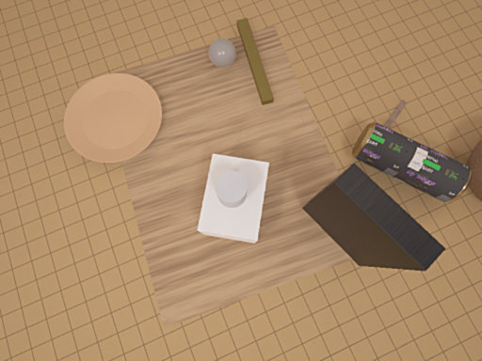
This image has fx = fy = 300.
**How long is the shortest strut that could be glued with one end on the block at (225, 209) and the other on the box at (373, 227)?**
2.2 inches.

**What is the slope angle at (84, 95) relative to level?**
20 degrees.

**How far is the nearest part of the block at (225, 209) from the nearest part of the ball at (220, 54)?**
6.0 inches.

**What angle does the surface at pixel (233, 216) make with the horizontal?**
0 degrees.

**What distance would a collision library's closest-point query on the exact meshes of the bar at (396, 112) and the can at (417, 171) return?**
0.5 inches.

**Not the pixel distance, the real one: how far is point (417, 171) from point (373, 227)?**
6.1 inches.

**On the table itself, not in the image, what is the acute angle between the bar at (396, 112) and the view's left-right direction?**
52 degrees.

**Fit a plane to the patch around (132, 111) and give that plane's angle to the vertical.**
90 degrees.

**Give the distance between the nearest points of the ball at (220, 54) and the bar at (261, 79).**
0.7 inches.

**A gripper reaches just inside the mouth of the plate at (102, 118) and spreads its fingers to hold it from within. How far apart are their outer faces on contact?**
5.4 inches.

